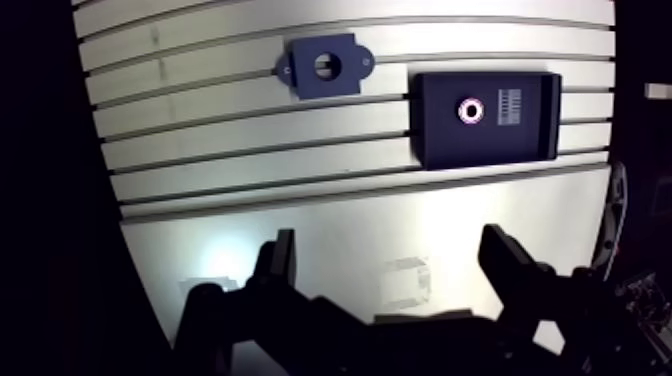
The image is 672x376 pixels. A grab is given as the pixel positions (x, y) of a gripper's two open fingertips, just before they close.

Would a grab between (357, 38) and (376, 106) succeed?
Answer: No

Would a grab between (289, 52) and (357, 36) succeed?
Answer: Yes

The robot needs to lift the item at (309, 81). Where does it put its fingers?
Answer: [[330, 29], [338, 100]]

